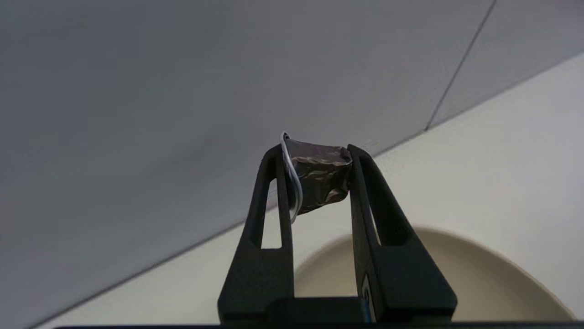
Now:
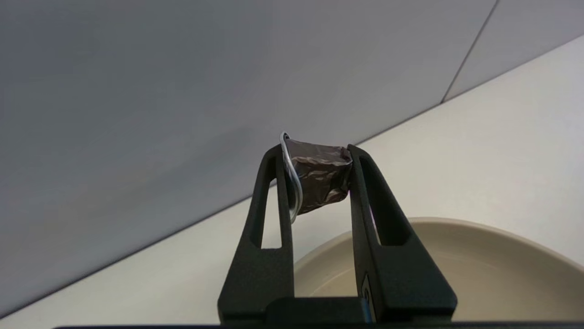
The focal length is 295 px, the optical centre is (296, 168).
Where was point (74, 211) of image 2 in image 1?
[152, 221]
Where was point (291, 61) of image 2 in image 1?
[298, 119]
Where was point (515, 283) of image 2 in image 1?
[460, 270]
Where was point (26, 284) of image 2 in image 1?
[115, 271]
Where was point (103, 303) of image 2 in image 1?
[165, 285]
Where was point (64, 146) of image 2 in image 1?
[156, 182]
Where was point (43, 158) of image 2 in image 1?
[143, 190]
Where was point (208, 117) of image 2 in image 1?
[242, 157]
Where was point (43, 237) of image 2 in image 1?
[131, 239]
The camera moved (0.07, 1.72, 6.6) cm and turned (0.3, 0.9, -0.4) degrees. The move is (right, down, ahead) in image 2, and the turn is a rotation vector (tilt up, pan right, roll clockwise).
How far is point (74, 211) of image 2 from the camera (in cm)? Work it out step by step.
In image 1: (152, 221)
Lens distortion: small
With the camera's turn undone = (152, 221) rotated by (-0.3, -0.9, 0.4) degrees = (146, 222)
Disparity in x = 146 - 74 = 72 px
Pixels from centre = 146 - 296 = -150 px
Depth = (focal length * move right - pixels from centre * move ahead) / disparity = (295 * 0.07 - (-150) * 6.6) / 72 = (20.65 - (-990)) / 72 = 1010.65 / 72 = 14.0 cm
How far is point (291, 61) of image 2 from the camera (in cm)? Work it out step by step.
In image 1: (298, 119)
Lens distortion: small
With the camera's turn undone = (298, 119) rotated by (-0.3, -0.9, 0.4) degrees = (294, 121)
Disparity in y = 121 - 61 = 60 px
Pixels from centre = 121 - 168 = -47 px
Depth = (focal length * move down - pixels from centre * move ahead) / disparity = (295 * 1.72 - (-47) * 6.6) / 60 = (507.4 - (-310.2)) / 60 = 817.6 / 60 = 13.6 cm
